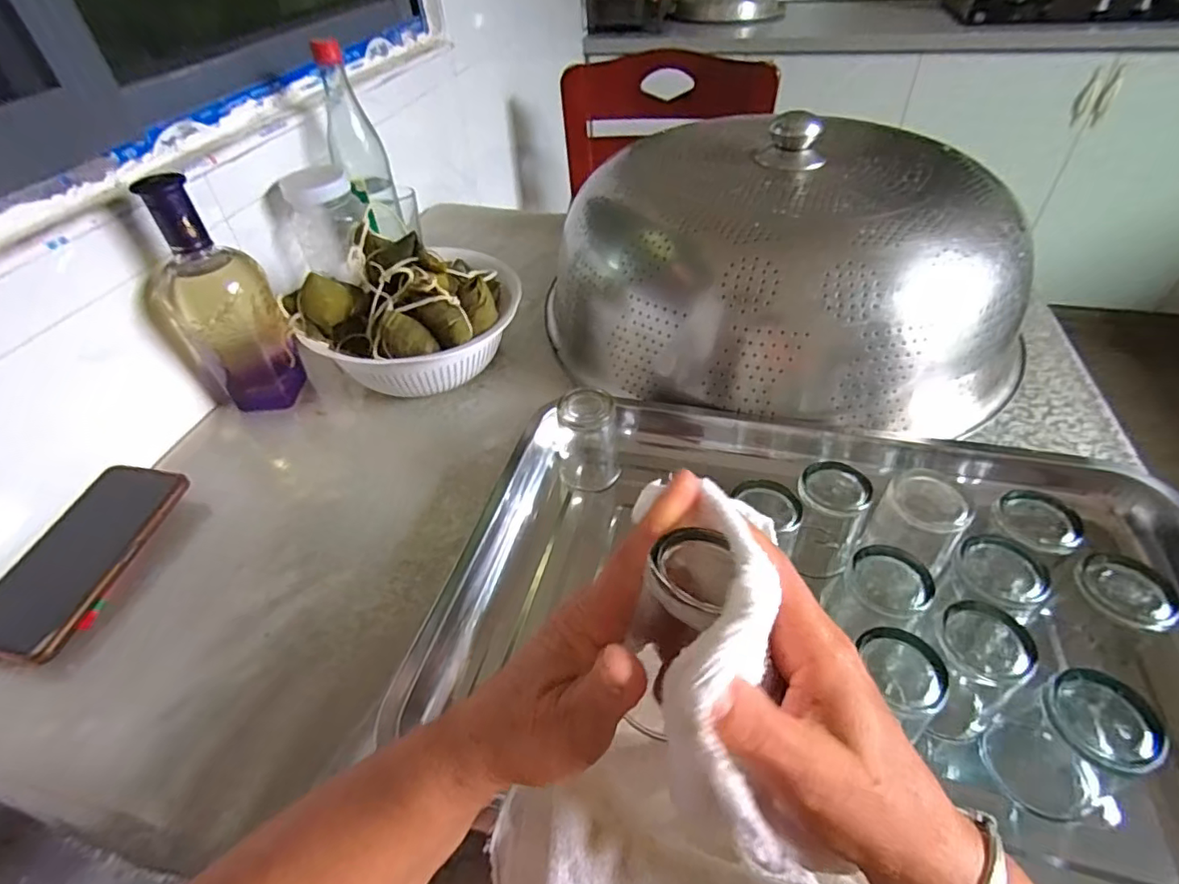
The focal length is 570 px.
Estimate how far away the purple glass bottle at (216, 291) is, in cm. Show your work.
Edges: (137, 179), (290, 406)
True size ≈ 25.2 cm
Apparent size = √((290 - 137)² + (406 - 179)²) = 274 px
Depth = focal length × true size / apparent size = 570 × 25.2 / 274 = 52.4 cm
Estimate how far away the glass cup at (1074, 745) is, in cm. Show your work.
Edges: (1009, 798), (1142, 696)
True size ≈ 8.9 cm
Apparent size = √((1142 - 1009)² + (798 - 696)²) = 168 px
Depth = focal length × true size / apparent size = 570 × 8.9 / 168 = 30.2 cm
